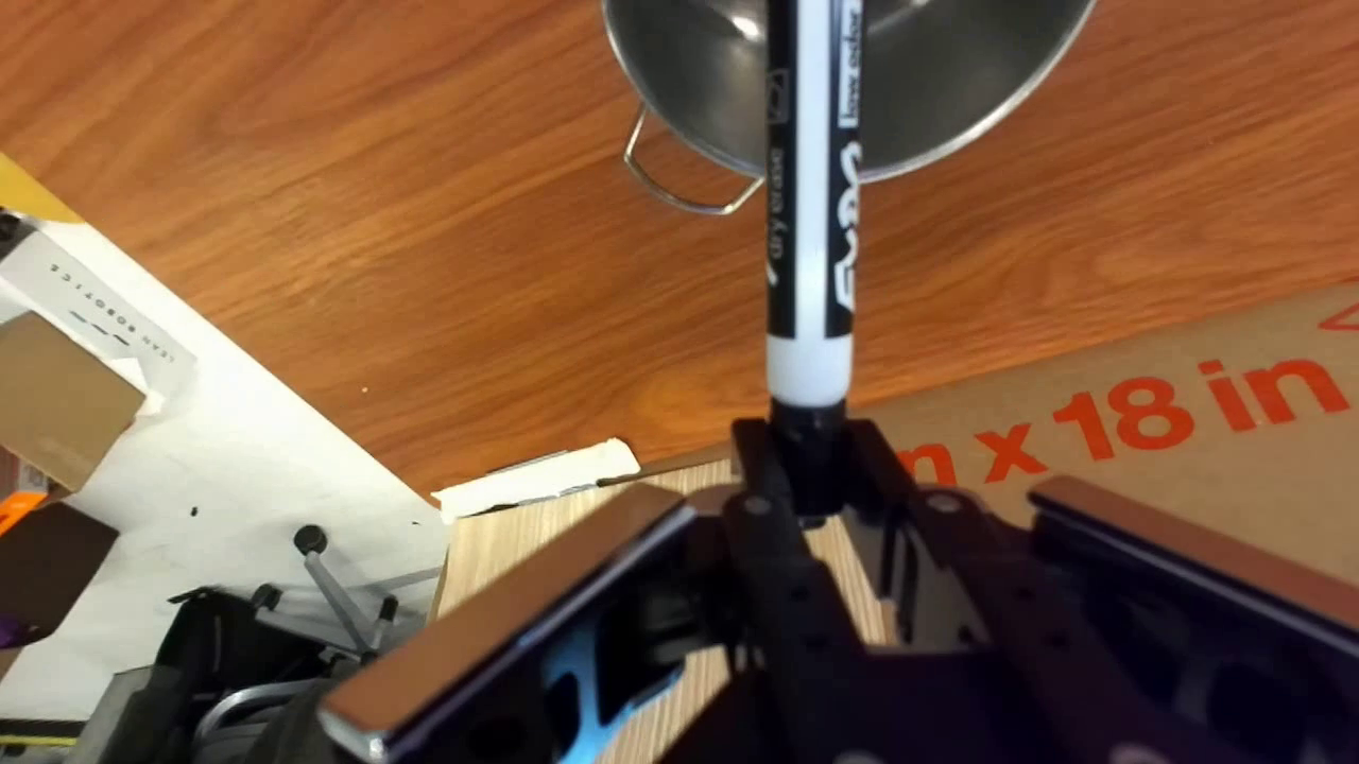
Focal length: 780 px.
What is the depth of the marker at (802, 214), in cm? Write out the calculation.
Real span ≈ 1.7 cm
Endpoints: (767, 214), (858, 215)
Apparent span = sqrt((858 - 767)^2 + (215 - 214)^2) = 91 px
Depth = focal length * real span / apparent span = 780 * 1.7 / 91 = 14.6 cm
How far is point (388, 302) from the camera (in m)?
0.302
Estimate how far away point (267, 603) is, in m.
1.899
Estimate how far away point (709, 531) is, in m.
0.129
